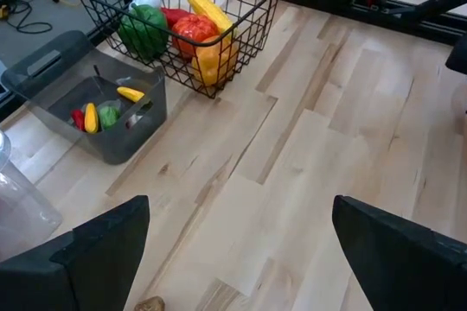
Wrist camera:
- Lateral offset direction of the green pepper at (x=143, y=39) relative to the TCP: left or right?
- My answer: left.
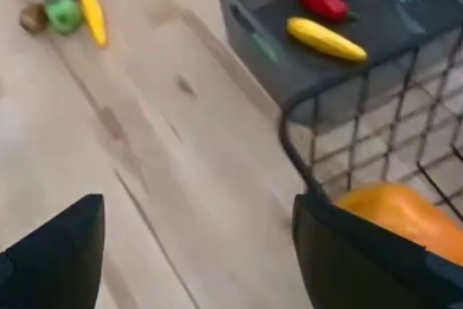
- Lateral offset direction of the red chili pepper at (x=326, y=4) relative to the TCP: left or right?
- My answer: right.
